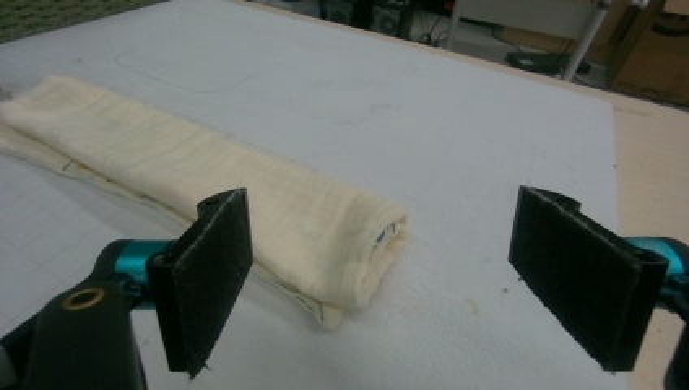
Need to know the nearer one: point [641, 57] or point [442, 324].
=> point [442, 324]
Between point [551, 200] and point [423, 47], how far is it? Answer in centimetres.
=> roughly 40.2cm
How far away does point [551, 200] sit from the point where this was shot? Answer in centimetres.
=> roughly 8.5cm
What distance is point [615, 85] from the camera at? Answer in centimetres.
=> roughly 186.3cm
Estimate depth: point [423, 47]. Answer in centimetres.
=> roughly 43.9cm
